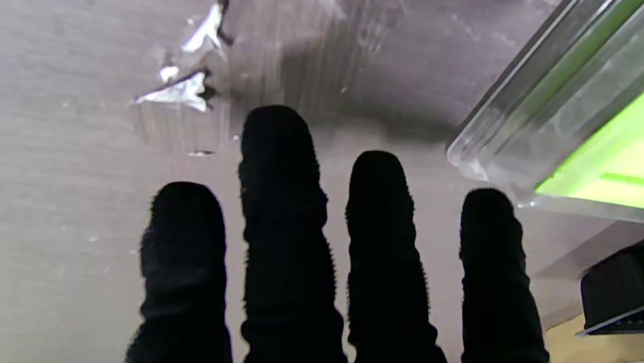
Report the depth value at the surface at (301,224).
9.6 cm
what is distance of the surface at (48,353) to the camera
35.9 cm
Does the camera see the surface at (2,267) from a shorter distance than the surface at (69,202)?
no
If I'm looking through this camera, how far away is the surface at (315,36)?
11.8 cm
Can you tell how far the surface at (595,282) is from the camera?
26.5 cm
Is the camera more than 10 cm away from the surface at (452,217)?
yes
distance the surface at (315,36) and the surface at (48,353)
35.9 cm
I want to know how far the surface at (301,224) is from the surface at (69,202).
12.6 cm
